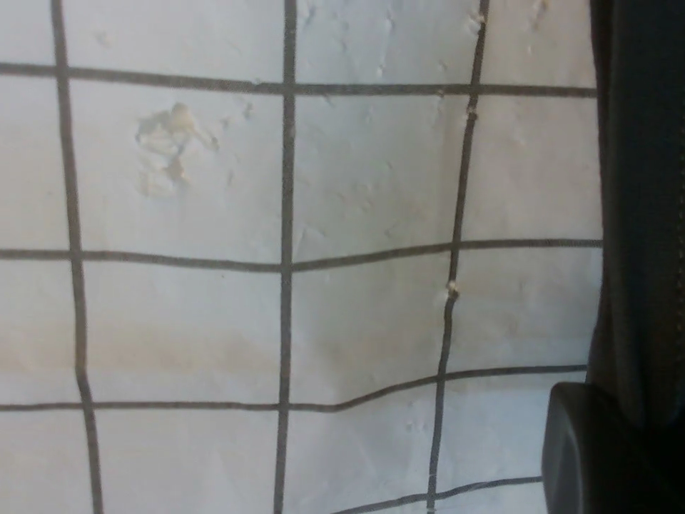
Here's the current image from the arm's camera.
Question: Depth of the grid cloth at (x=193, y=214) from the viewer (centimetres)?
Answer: 15.3 centimetres

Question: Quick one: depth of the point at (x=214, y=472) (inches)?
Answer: 7.0 inches

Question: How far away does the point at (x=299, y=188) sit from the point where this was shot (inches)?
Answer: 6.1 inches

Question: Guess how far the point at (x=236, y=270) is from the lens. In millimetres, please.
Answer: 160 millimetres

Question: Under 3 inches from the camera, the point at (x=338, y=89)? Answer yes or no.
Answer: No

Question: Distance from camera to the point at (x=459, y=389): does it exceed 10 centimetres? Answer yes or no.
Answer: Yes

